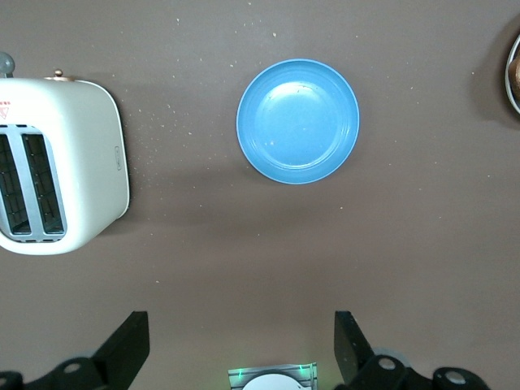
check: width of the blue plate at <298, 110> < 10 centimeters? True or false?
false
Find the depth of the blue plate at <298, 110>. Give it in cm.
Roughly 51.8 centimeters from the viewpoint.
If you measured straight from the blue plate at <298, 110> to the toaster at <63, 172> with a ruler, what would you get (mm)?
I get 350 millimeters.
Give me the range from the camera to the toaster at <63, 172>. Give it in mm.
About 379 millimeters.
